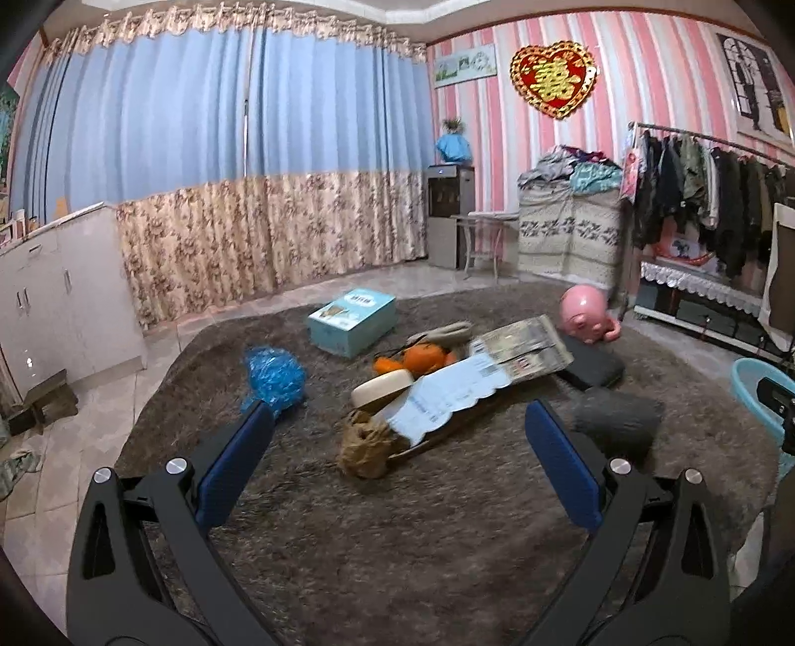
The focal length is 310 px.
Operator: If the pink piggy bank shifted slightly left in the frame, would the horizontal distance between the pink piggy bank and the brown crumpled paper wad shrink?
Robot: yes
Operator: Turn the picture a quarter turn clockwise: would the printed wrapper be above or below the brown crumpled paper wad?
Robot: below
